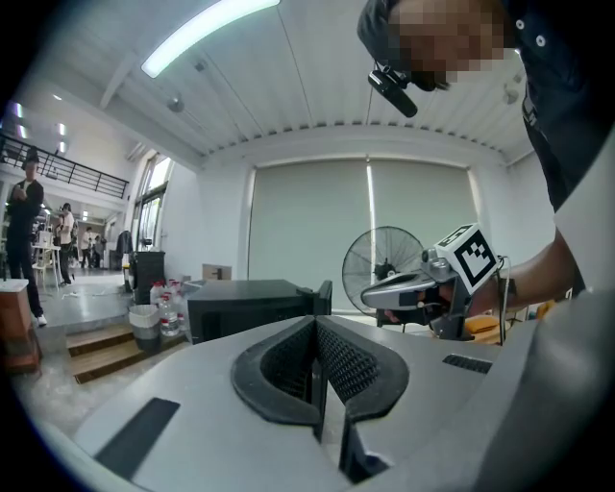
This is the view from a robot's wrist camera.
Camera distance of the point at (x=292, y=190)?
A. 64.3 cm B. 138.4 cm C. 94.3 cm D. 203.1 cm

D

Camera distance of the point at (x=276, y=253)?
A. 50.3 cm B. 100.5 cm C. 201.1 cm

C

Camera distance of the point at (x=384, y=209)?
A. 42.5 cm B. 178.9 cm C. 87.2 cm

B

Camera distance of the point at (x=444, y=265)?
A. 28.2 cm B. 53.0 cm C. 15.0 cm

C

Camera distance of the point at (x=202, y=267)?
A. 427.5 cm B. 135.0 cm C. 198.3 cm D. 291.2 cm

C

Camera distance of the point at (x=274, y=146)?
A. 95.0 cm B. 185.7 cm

B

